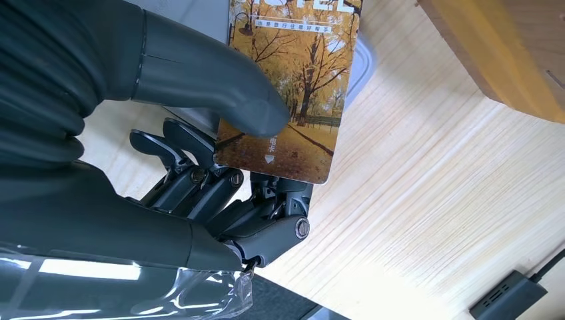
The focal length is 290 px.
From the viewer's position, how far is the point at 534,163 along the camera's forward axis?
25.9 centimetres

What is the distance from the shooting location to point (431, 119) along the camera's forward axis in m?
0.234

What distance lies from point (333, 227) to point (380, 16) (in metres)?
0.171

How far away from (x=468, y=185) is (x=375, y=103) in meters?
0.121

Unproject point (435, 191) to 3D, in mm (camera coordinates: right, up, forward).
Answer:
(138, -25, 256)

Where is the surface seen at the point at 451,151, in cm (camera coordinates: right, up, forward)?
(14.6, 1.0, 24.6)

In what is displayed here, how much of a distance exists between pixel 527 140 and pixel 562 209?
88mm

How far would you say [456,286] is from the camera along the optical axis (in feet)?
0.970

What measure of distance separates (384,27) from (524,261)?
28.2 centimetres

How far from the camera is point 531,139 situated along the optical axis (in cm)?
25.2

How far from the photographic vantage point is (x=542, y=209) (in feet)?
0.902

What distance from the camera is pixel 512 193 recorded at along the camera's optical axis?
0.267 m

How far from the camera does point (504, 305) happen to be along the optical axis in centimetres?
29.6

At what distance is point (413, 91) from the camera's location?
0.738 ft

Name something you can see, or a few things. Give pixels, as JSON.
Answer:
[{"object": "card", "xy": [292, 79]}]
